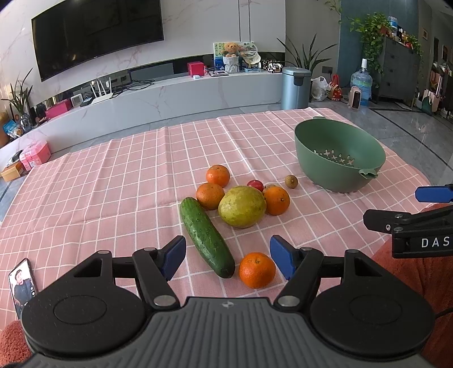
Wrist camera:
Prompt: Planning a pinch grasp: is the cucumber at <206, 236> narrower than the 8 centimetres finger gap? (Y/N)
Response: Y

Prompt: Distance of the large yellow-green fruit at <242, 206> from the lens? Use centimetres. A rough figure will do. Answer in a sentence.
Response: From the lens, the large yellow-green fruit at <242, 206> is about 28 centimetres away.

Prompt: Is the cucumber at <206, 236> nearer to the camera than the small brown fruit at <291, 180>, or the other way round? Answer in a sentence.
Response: Of the cucumber at <206, 236> and the small brown fruit at <291, 180>, the one nearer the lens is the cucumber.

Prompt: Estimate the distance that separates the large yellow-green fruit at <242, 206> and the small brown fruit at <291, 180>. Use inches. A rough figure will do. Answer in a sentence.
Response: The actual distance between the large yellow-green fruit at <242, 206> and the small brown fruit at <291, 180> is close to 5 inches.

